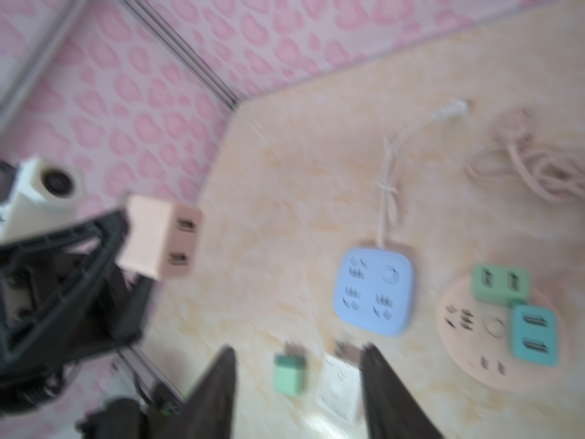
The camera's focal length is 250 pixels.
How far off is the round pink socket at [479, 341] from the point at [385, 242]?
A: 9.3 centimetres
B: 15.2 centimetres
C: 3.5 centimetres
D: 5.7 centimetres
B
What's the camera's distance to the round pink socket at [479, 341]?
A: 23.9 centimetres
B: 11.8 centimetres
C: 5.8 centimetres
A
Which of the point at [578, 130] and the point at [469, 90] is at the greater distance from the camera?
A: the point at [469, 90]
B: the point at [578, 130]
A
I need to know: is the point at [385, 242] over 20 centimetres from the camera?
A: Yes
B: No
A
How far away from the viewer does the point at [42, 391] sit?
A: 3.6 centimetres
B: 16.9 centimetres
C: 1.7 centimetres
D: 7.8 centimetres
B
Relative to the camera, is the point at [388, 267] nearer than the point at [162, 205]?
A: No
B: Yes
A
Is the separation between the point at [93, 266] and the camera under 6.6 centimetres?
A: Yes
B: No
B
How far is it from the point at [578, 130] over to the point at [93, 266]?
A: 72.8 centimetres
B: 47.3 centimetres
B
